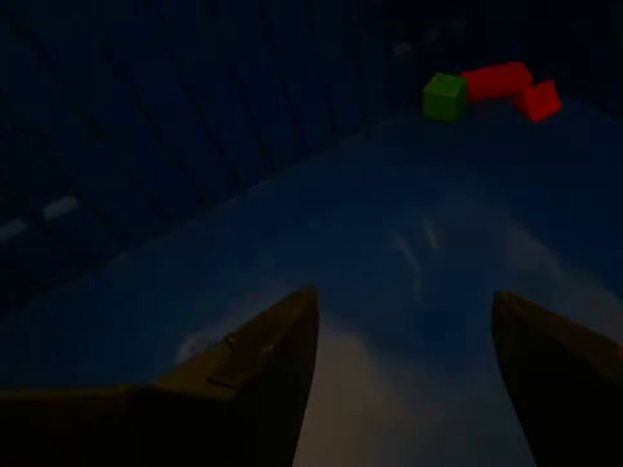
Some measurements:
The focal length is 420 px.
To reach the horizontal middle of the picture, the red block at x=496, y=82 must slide left.
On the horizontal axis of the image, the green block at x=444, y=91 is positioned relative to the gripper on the right.
